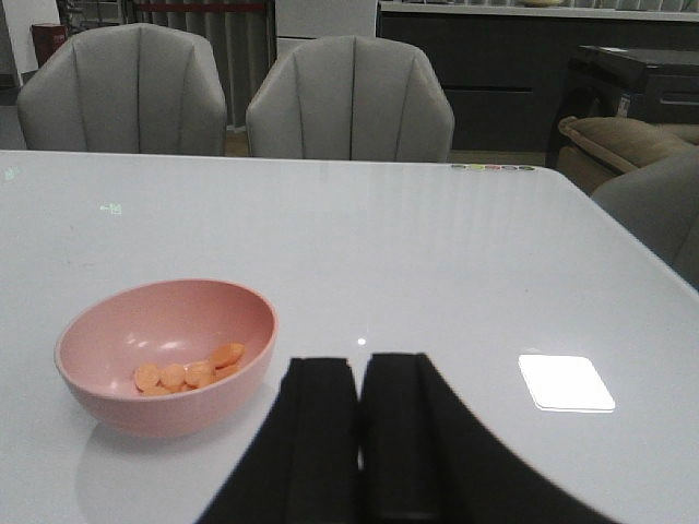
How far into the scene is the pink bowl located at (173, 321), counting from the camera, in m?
0.402 metres
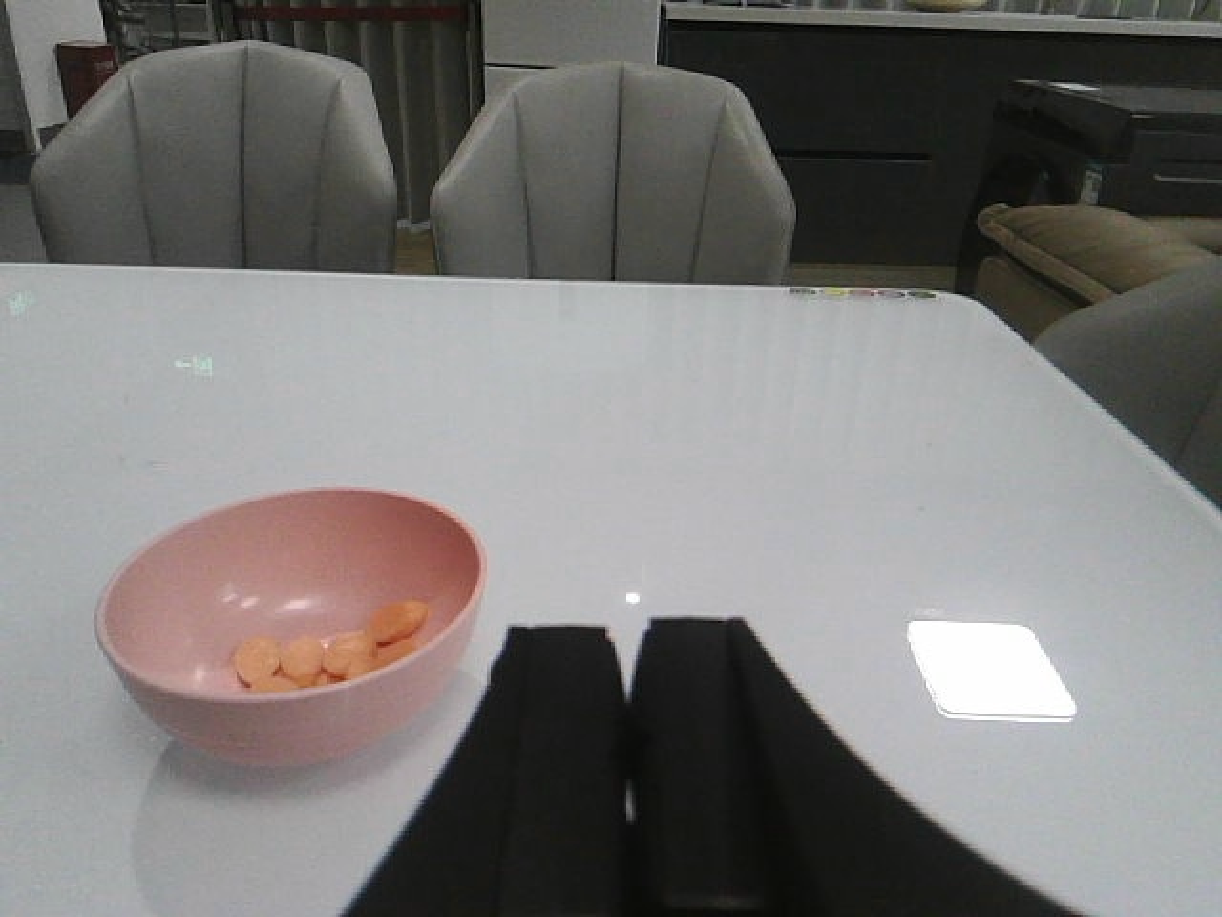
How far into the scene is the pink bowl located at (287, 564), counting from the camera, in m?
0.400 metres
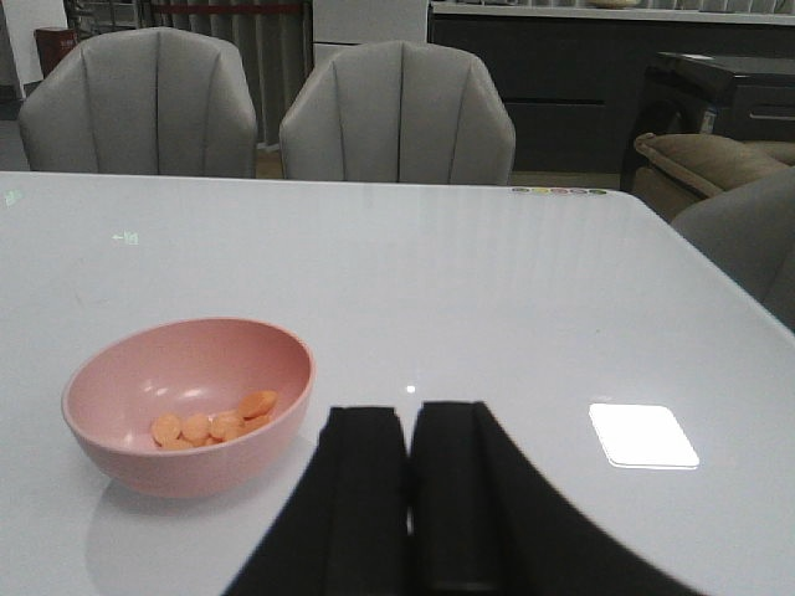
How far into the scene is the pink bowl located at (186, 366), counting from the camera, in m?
0.400 metres
